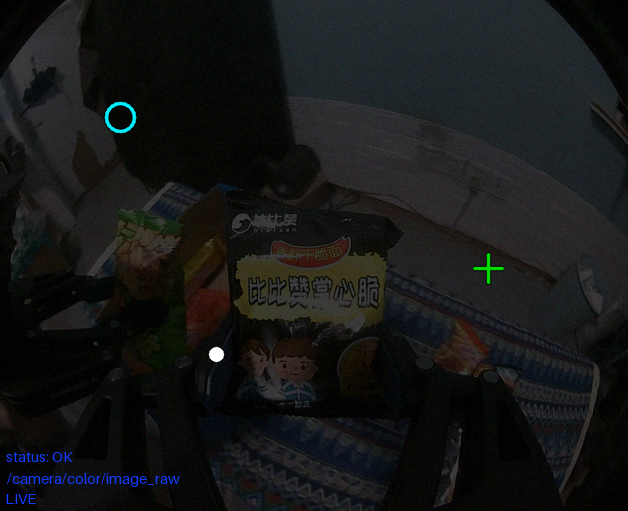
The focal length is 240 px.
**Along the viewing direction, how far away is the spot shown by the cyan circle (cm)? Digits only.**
46.7

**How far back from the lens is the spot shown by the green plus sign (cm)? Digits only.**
73.7

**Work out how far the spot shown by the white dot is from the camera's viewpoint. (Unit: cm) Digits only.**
7.8

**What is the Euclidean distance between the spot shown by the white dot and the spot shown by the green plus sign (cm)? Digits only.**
99.5

